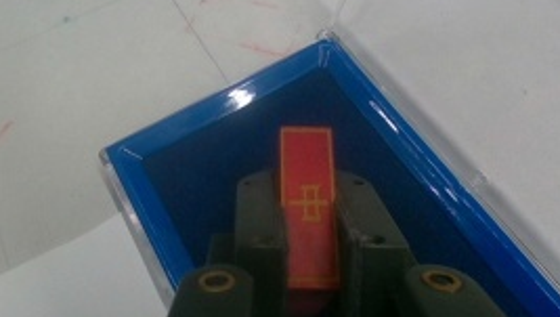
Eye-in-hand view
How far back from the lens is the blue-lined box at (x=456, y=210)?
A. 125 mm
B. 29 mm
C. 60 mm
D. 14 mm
A

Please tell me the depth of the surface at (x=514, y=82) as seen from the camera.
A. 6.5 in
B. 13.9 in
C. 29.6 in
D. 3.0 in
A

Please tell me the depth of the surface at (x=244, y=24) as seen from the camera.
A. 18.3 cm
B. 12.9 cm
A

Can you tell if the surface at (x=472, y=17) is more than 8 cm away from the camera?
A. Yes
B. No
A

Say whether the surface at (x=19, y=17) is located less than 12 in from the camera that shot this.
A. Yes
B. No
A

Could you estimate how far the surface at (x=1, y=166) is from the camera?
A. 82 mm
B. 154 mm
B

